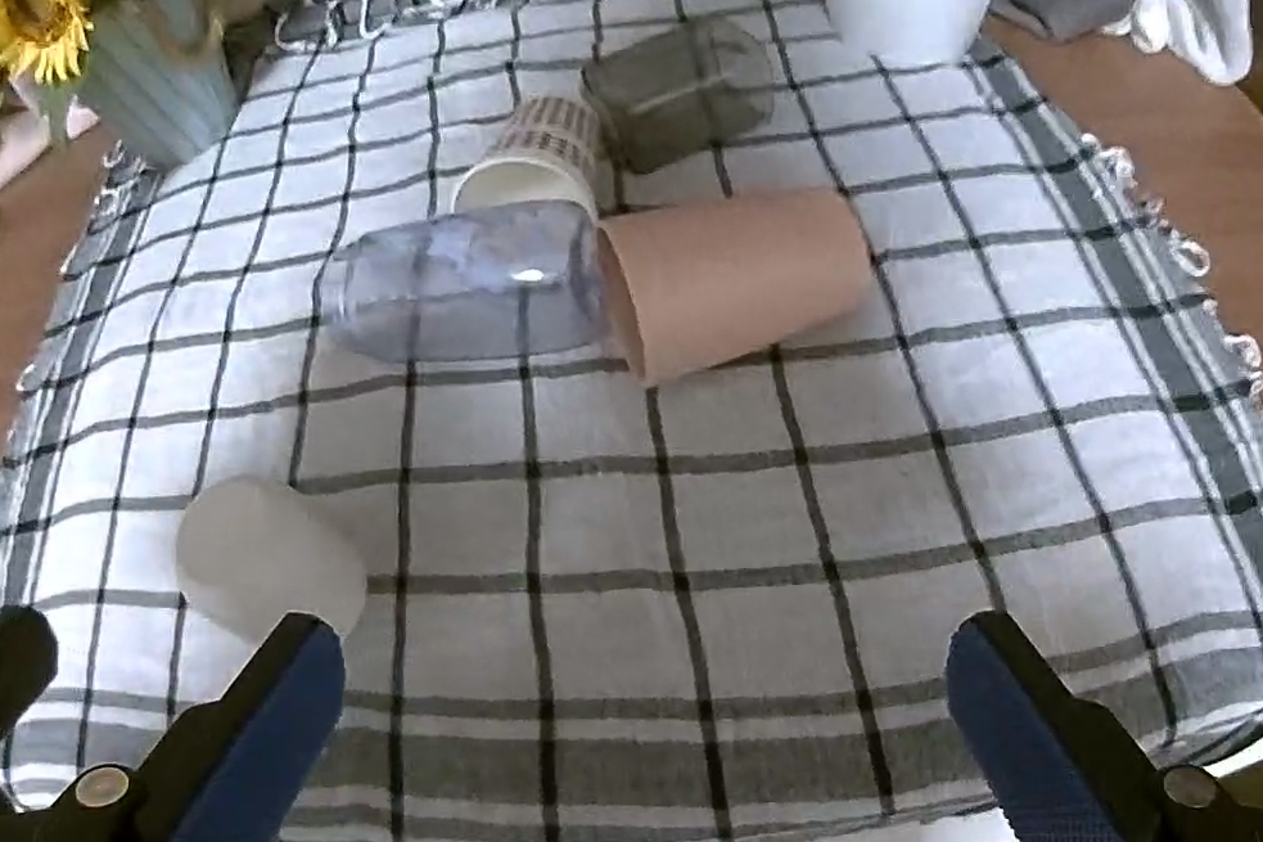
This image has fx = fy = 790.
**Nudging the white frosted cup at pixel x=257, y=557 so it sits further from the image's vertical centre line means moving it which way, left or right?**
Left

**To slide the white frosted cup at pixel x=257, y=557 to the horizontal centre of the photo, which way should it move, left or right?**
Right

